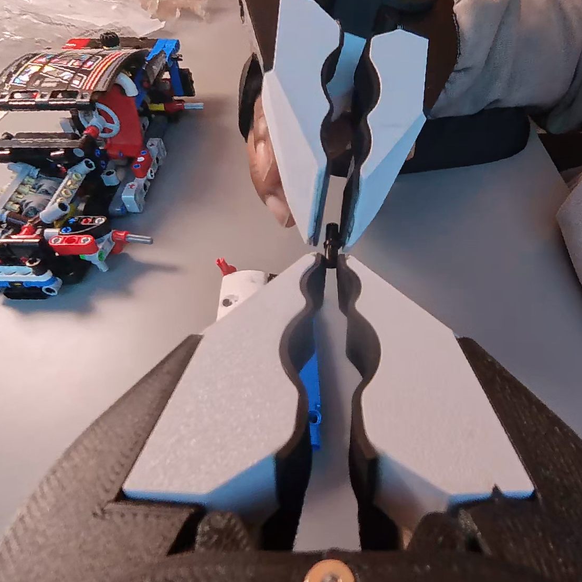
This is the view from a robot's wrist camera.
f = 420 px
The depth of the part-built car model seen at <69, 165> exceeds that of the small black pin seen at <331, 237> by 133mm.
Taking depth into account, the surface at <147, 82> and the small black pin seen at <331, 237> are 234mm apart.
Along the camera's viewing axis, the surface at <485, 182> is 297mm out.
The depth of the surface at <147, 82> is 309mm.
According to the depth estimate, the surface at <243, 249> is 271mm from the camera.
